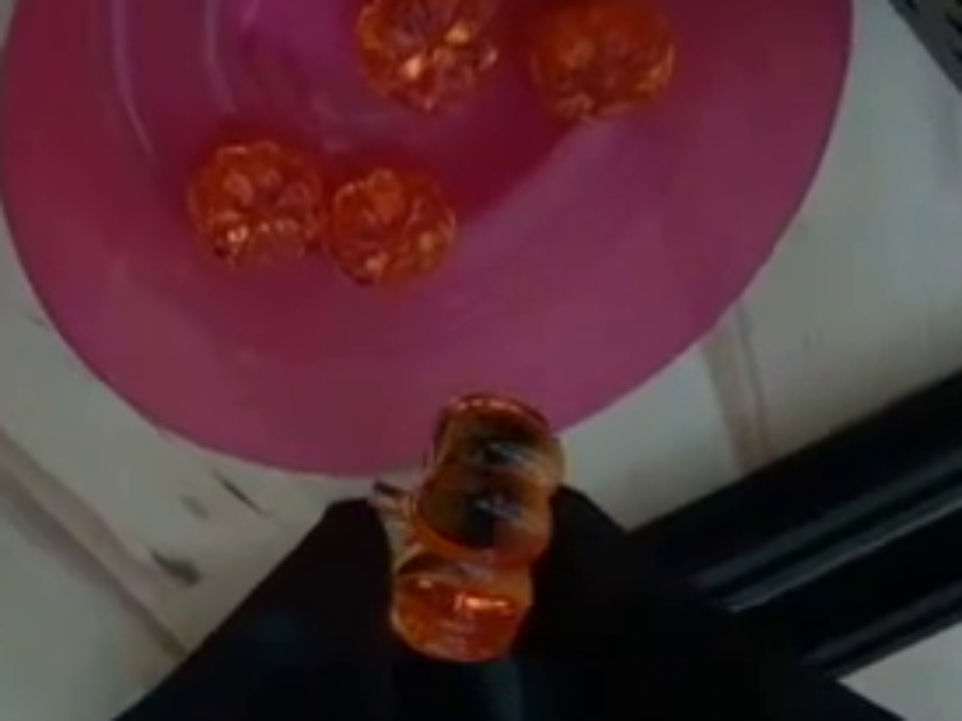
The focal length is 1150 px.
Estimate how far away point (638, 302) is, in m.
0.21
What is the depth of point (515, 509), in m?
0.09
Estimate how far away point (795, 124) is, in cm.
19.0
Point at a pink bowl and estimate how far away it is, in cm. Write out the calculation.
Pixel: (180, 40)
Opposite edges: (1, 92), (837, 92)
Span in the image = 837 − 1 = 836 px
Physical span ≈ 13.6 cm
Distance from the camera = focal length × physical span / span in the image = 1150 × 13.6 / 836 = 18.7 cm
